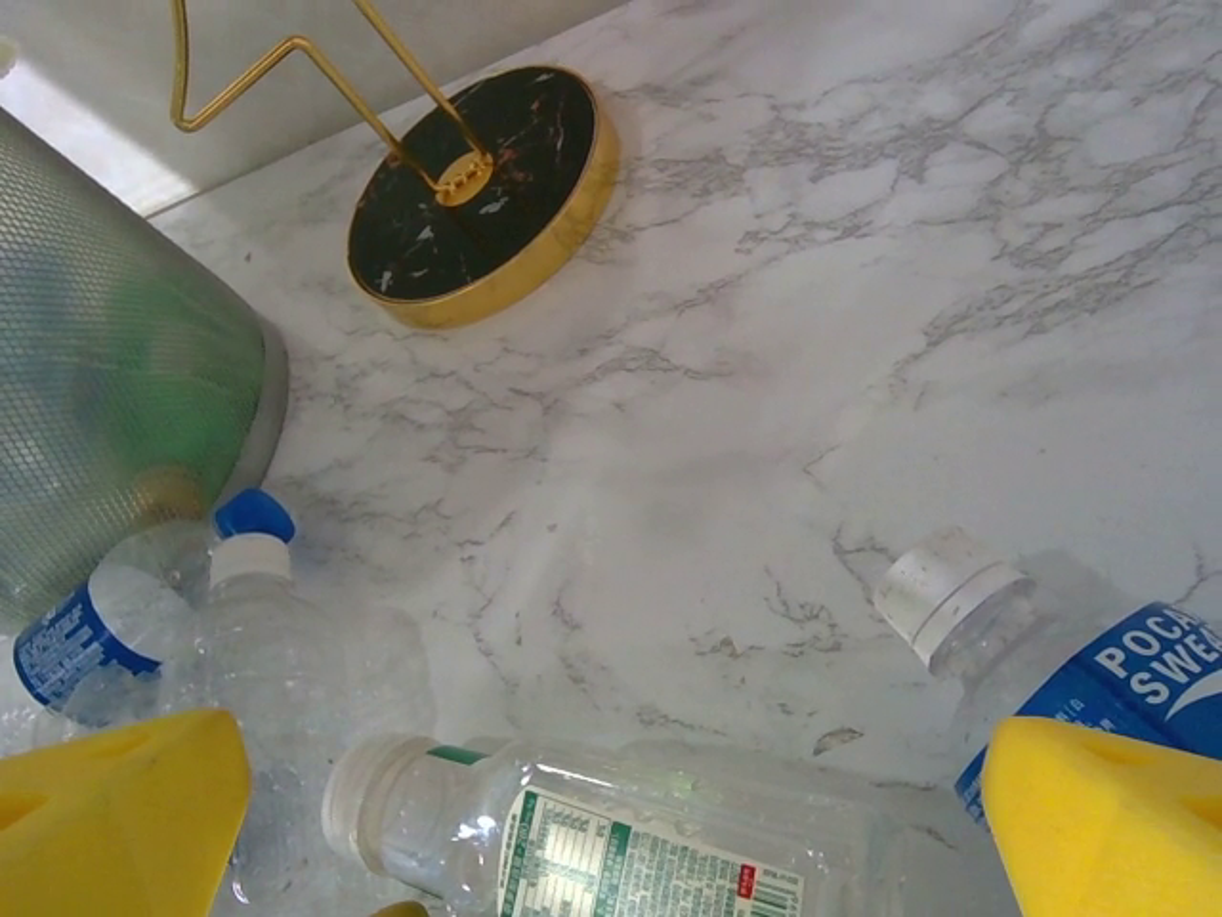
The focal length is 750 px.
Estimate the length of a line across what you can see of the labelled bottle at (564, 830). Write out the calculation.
Actual size ~ 16.4 cm
Edge pixels: (322, 820), (898, 846)
Size in the image = sqrt((898 - 322)**2 + (846 - 820)**2) = 577 px
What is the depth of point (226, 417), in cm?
36.5
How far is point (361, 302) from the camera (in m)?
0.410
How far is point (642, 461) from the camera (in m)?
0.284
